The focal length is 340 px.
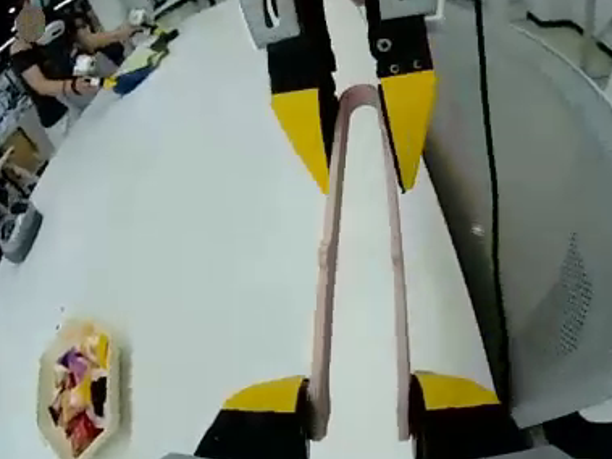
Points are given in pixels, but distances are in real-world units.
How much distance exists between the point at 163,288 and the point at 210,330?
0.10 meters

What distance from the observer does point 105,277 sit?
1.351 feet

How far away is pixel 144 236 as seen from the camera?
50.2 cm

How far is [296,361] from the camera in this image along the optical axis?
336mm

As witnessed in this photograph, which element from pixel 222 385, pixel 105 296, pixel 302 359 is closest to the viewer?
pixel 222 385

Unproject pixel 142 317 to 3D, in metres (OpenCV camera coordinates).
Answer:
(-0.195, 0.104, 0.363)

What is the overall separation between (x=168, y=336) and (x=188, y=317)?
0.04 meters

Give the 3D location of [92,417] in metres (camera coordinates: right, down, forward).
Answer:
(-0.210, 0.178, 0.243)

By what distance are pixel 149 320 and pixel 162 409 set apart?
11.9 cm

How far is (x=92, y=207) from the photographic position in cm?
56.1

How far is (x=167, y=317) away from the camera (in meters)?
0.37

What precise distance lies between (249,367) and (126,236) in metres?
0.31

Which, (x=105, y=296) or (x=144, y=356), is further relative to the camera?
(x=105, y=296)

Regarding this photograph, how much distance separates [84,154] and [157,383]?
76.6cm

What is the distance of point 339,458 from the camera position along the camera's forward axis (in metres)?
0.24

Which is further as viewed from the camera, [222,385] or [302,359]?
[302,359]

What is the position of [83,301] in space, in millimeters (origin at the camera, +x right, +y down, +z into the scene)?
(-292, 94, 369)

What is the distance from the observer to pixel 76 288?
1.264 ft

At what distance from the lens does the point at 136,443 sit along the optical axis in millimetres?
233

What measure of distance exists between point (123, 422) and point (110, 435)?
0.79 inches

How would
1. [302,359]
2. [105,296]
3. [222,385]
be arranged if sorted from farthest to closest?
[105,296]
[302,359]
[222,385]

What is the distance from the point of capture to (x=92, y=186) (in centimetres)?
63.1
